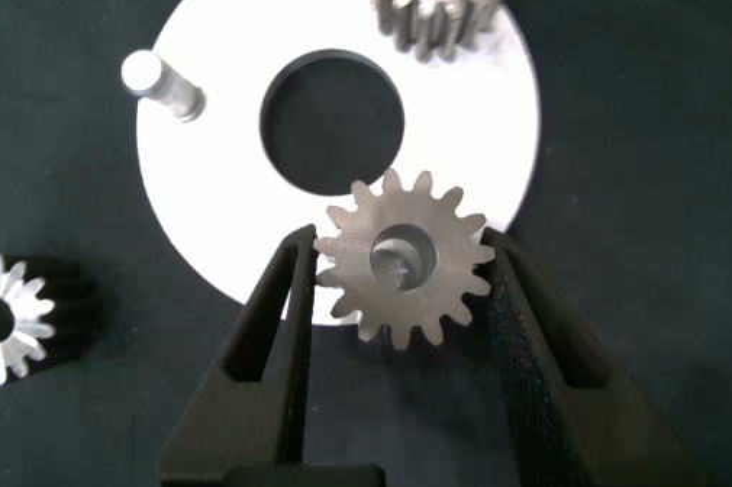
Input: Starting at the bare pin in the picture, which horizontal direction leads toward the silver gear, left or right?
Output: Right
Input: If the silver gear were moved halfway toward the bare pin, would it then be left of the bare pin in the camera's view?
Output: No
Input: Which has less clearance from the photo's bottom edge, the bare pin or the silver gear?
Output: The silver gear
